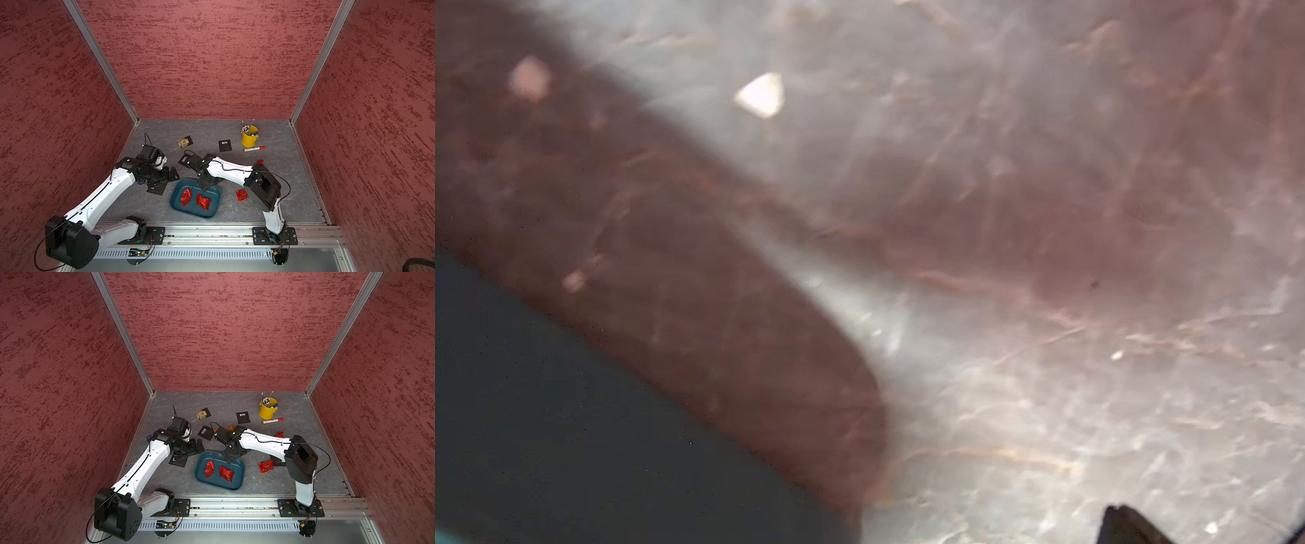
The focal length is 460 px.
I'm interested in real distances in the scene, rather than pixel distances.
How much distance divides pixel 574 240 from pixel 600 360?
0.029 m

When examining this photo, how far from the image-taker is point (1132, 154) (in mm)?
124

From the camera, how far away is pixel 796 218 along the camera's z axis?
0.119 meters

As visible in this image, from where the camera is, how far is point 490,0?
0.320ft

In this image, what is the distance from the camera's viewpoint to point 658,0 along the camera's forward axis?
0.101 meters

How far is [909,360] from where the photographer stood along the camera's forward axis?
0.136 meters

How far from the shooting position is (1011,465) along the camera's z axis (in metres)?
0.154

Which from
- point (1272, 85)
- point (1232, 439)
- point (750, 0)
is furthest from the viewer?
point (1232, 439)

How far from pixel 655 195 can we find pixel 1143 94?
4.99 inches

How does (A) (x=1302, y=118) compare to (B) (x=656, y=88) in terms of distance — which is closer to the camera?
(B) (x=656, y=88)

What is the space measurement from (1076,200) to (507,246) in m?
0.145

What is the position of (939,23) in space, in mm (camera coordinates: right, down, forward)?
(17, -54, 109)

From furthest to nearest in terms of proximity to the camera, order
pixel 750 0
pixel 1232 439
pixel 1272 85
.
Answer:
pixel 1232 439
pixel 1272 85
pixel 750 0

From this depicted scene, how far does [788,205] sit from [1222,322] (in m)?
0.142

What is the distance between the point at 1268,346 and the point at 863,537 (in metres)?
0.150

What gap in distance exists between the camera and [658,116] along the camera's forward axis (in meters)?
0.108

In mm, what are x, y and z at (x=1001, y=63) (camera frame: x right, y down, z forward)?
(33, -48, 113)

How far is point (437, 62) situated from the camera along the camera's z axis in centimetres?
10.0

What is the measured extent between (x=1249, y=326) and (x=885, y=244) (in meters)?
0.126

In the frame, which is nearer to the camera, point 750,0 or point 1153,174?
point 750,0

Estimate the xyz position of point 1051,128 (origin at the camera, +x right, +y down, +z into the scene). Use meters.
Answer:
(0.048, -0.035, 0.120)

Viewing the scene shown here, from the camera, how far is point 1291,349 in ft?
0.502

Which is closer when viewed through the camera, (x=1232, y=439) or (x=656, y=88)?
(x=656, y=88)
